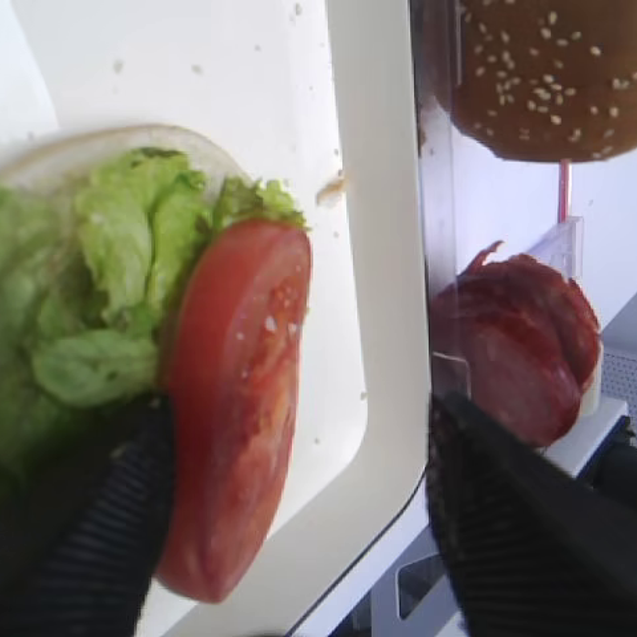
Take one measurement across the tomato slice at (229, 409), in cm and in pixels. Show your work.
Actual size ≈ 8.6 cm
Opposite edges: (209, 602), (249, 220)
Apparent size = √((249 − 209)² + (602 − 220)²) = 384 px
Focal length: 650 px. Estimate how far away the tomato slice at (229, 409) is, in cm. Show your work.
Distance from the camera = focal length × actual size / apparent size = 650 × 8.6 / 384 = 14.6 cm
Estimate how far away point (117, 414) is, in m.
0.107
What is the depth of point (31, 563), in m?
0.066
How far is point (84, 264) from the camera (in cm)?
11.9
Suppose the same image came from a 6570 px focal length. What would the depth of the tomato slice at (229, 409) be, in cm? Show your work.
Distance from the camera = focal length × actual size / apparent size = 6570 × 8.6 / 384 = 147.1 cm
